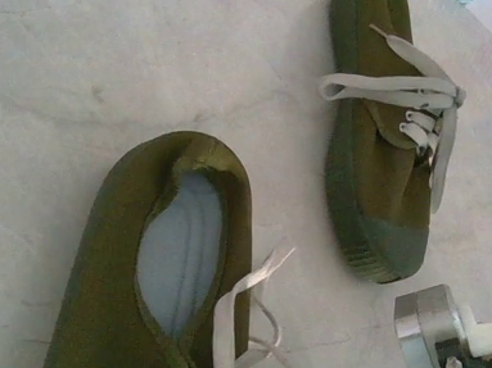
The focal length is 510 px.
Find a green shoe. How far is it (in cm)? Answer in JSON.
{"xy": [395, 130], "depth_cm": 36.1}
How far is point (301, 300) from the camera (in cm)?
33.0
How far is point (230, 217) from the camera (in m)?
0.253
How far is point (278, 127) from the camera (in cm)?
35.2
